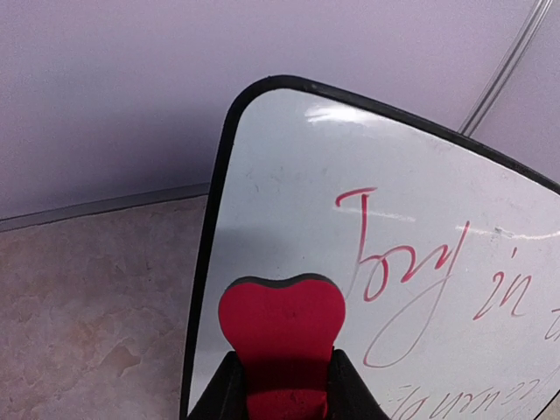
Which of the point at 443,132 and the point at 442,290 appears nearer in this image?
the point at 443,132

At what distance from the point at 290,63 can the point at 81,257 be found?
346 mm

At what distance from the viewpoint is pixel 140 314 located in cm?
29.3

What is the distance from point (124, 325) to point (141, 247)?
0.10 m

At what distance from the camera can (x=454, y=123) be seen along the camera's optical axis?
0.67 metres

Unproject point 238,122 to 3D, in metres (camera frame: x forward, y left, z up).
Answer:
(0.115, 0.016, 0.034)

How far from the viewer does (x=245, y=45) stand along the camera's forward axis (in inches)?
12.24

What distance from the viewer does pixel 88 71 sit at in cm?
24.7

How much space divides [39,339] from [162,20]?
34.7 cm

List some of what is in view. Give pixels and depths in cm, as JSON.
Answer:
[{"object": "red heart-shaped eraser", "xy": [283, 320], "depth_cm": 8.2}]

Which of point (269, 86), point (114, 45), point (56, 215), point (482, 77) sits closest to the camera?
point (269, 86)

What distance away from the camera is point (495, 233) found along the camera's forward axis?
0.14 meters

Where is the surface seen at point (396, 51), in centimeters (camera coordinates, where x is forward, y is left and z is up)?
(40.8, -17.8, 24.4)

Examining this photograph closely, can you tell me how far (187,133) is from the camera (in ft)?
1.23

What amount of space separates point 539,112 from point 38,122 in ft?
3.04

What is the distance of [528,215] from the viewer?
0.14 metres

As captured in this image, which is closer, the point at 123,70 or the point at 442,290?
the point at 442,290

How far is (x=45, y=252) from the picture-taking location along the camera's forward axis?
0.971 feet
